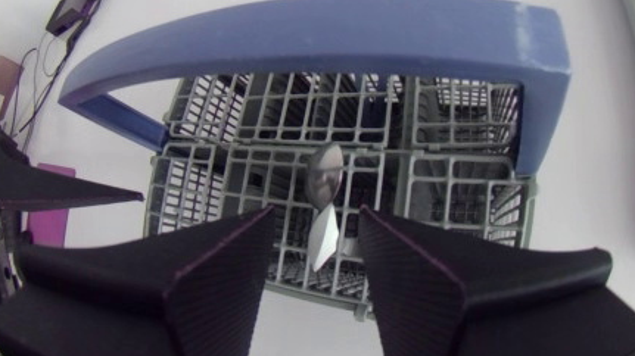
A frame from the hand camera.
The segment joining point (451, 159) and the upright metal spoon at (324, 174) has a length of 0.05m.
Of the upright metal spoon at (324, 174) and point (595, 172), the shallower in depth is the upright metal spoon at (324, 174).
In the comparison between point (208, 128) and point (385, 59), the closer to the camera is point (385, 59).
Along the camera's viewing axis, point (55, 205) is 0.12m out.
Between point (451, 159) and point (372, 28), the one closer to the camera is point (372, 28).
